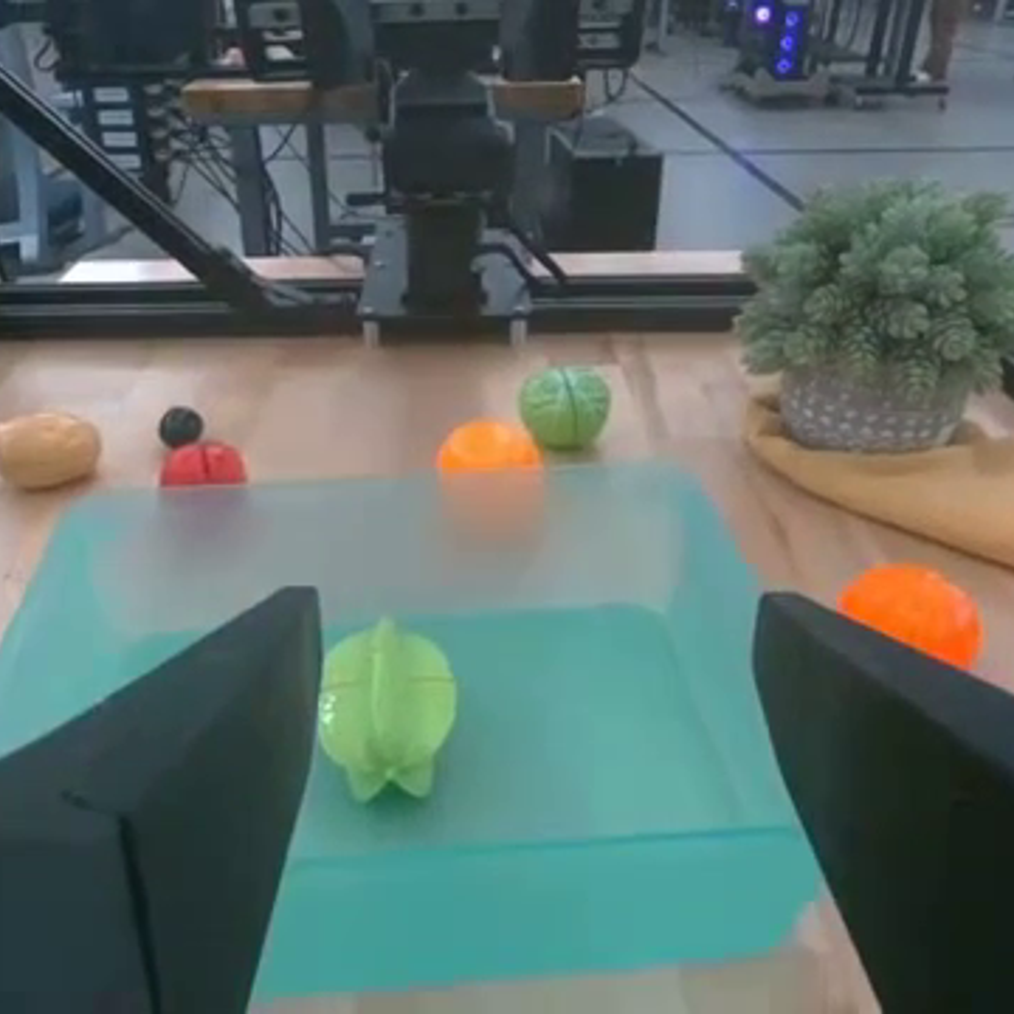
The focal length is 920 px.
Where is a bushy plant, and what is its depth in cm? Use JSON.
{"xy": [899, 299], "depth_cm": 41.8}
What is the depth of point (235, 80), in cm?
175.1
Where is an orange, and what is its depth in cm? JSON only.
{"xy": [899, 595], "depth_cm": 35.9}
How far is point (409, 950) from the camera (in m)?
0.250
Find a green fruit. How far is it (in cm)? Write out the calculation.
Pixel: (561, 404)
Endpoints: (519, 408), (609, 408)
Apparent span = 609 − 519 = 90 px
Actual span ≈ 5.0 cm
Distance = focal length × actual span / apparent span = 920 × 5.0 / 90 = 51.1 cm
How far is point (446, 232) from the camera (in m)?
0.636
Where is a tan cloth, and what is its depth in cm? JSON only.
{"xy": [1012, 497], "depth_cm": 43.3}
